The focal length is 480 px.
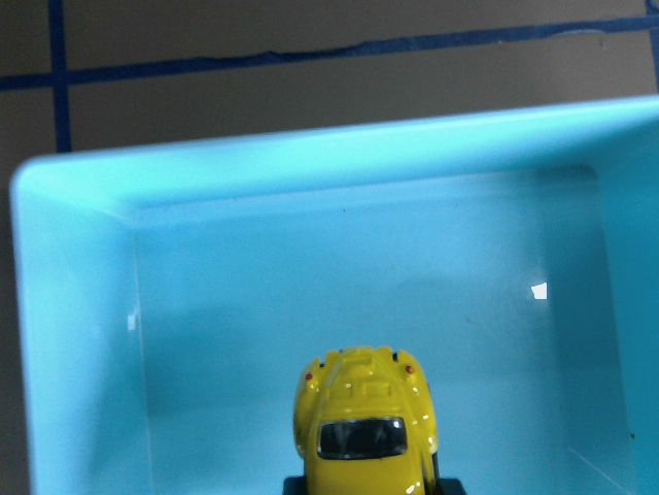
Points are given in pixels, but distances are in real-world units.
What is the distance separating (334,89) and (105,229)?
0.543 ft

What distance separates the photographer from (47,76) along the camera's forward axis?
0.31 meters

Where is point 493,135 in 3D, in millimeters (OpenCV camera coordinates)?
(77, -52, 225)

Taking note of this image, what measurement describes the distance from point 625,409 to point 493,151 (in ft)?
0.61

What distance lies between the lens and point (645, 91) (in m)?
0.31

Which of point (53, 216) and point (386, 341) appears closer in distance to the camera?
point (53, 216)

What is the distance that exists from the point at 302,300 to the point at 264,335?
0.106ft

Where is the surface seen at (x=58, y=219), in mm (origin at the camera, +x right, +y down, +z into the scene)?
(-135, -13, 235)

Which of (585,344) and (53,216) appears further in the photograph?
(585,344)

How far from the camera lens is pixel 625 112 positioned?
0.709ft

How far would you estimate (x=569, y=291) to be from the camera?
299 mm

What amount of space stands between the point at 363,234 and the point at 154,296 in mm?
138

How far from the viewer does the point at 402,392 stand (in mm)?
173

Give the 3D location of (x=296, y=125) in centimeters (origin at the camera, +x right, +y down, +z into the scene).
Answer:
(-2.2, -7.8, 30.8)

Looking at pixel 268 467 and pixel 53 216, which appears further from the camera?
pixel 268 467

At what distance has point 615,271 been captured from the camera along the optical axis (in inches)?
11.66

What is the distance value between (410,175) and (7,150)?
0.26 m

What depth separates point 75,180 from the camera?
232 millimetres

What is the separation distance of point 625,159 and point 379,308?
166 millimetres

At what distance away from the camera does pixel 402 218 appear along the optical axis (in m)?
0.30

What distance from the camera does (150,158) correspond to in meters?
0.21
